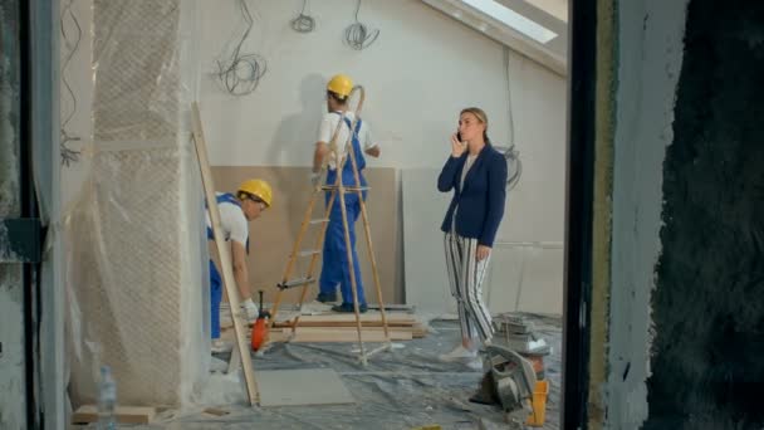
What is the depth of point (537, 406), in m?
3.066
